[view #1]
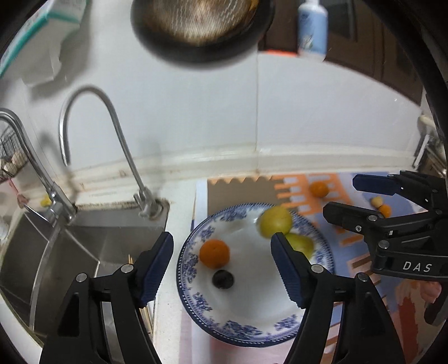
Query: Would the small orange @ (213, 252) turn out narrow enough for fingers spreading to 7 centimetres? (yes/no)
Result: yes
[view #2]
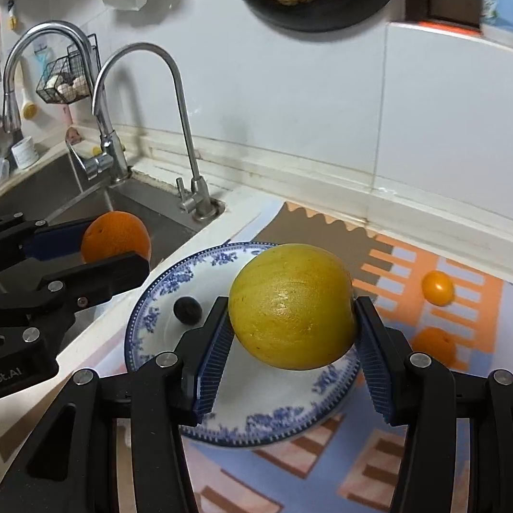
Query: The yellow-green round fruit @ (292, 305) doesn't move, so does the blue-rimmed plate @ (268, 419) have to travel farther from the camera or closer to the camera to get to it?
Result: closer
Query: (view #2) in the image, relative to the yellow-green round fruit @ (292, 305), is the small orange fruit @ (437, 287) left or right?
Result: right
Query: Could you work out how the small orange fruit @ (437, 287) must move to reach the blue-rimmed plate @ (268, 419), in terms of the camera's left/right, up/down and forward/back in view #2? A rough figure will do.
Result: left 16 centimetres / down 8 centimetres / back 8 centimetres
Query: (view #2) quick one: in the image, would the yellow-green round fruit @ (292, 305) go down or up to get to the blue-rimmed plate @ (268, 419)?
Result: down
